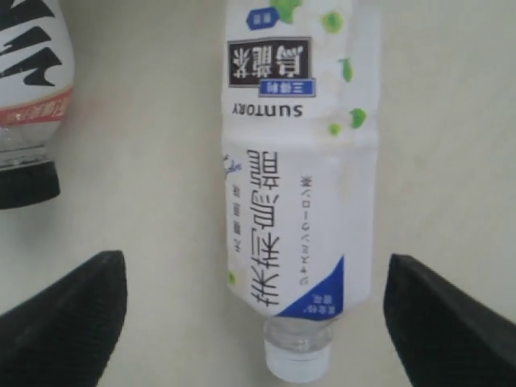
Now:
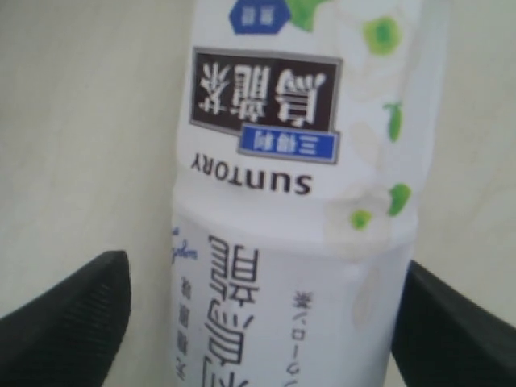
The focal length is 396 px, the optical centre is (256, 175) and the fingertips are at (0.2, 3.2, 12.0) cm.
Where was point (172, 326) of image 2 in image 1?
[229, 222]
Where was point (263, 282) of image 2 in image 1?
[281, 172]
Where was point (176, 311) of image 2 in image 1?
[231, 209]
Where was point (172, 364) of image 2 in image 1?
[232, 246]
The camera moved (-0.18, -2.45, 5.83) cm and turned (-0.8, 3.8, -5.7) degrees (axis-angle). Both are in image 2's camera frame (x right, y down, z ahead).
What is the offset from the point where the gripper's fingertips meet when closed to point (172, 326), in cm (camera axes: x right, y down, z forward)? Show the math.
Same point in image 1: (229, 222)
Lens distortion: small
With the camera's turn undone = (229, 222) rotated by (0.8, -3.8, 5.7) degrees = (198, 212)
Disparity in y = 212 − 326 = -114 px
Pixels from centre = 212 − 175 = 37 px
Depth = (focal length × move down − pixels from centre × move ahead) / disparity = (396 × (-2.45) − 37 × 5.83) / (-114) = (-970.2 − 215.71) / (-114) = -1185.91 / (-114) = 10.4 cm
Right of the camera = (x − centre x) × depth / focal length = (172 − 256) × 10.4 / 396 = -2.2 cm
Down from the camera = (y − centre y) × depth / focal length = (326 − 175) × 10.4 / 396 = 4.0 cm
From the fingertips = (right, down, depth) − fingertips = (-2.2, 4.0, 10.4) − (0.2, 3.2, 12.0) = (-2.4, 0.8, -1.6) cm
Between the fingers? maybe
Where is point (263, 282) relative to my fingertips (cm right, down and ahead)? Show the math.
Same point in image 1: (281, 172)
Lens distortion: small
With the camera's turn undone = (281, 172) rotated by (0.8, -3.8, 5.7) degrees = (255, 168)
Disparity in y = 168 − 282 = -114 px
Pixels from centre = 168 − 175 = -7 px
Depth = (focal length × move down − pixels from centre × move ahead) / disparity = (396 × (-2.45) − (-7) × 5.83) / (-114) = (-970.2 − (-40.81)) / (-114) = -929.39 / (-114) = 8.2 cm
Right of the camera = (x − centre x) × depth / focal length = (263 − 256) × 8.2 / 396 = 0.1 cm
Down from the camera = (y − centre y) × depth / focal length = (282 − 175) × 8.2 / 396 = 2.2 cm
From the fingertips = (right, down, depth) − fingertips = (0.1, 2.2, 8.2) − (0.2, 3.2, 12.0) = (-0.1, -1.0, -3.8) cm
Between the fingers? no
